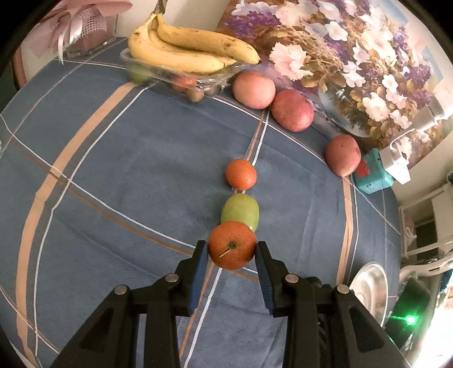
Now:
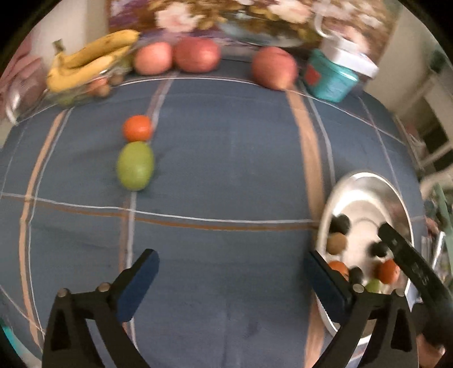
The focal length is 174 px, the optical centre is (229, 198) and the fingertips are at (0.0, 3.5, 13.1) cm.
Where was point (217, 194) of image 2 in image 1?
[291, 263]
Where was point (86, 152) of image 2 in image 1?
[166, 164]
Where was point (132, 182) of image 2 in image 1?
[242, 238]
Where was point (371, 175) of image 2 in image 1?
[377, 266]
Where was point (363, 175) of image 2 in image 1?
[372, 266]
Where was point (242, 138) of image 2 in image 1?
[313, 218]
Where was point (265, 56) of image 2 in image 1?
[346, 147]
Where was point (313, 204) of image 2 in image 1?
[338, 279]
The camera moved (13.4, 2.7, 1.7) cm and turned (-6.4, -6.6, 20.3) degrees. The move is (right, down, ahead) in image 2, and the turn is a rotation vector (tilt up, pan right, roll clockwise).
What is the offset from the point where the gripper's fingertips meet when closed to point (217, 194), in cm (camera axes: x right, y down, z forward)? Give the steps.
In image 1: (291, 263)
Lens distortion: too large to triangulate
Depth ≈ 18.0 cm
Right of the camera = (x − centre x) × depth / focal length = (217 − 229) × 18.0 / 174 = -1.2 cm
Down from the camera = (y − centre y) × depth / focal length = (194 − 198) × 18.0 / 174 = -0.4 cm
From the fingertips = (right, down, depth) − fingertips = (-1.2, -0.4, 18.0) − (0.0, 3.5, 13.1) = (-1.2, -3.9, 4.9) cm
Would the fingertips close on that exact spot? no
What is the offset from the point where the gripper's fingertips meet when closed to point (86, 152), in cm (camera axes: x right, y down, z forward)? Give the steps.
In image 1: (166, 164)
Lens distortion: too large to triangulate
Depth ≈ 17.4 cm
Right of the camera ≈ -19.7 cm
Down from the camera ≈ -6.4 cm
From the fingertips = (right, down, depth) − fingertips = (-19.7, -6.4, 17.4) − (0.0, 3.5, 13.1) = (-19.7, -9.9, 4.3) cm
Would the fingertips close on that exact spot? no
